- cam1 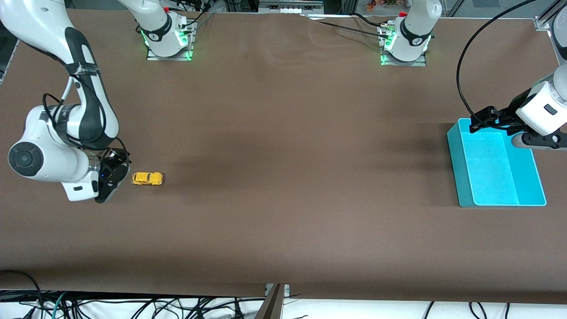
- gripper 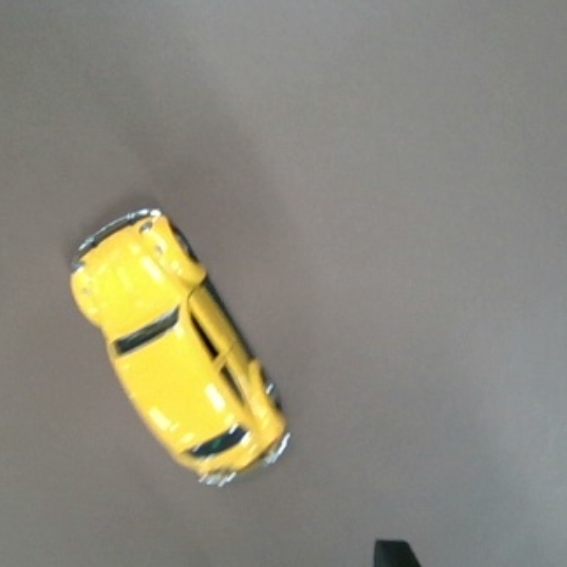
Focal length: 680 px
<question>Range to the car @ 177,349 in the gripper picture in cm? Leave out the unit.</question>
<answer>23.9</answer>
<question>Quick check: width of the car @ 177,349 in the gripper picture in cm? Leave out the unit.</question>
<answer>4.9</answer>
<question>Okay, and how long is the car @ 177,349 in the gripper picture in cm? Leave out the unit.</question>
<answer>10.8</answer>
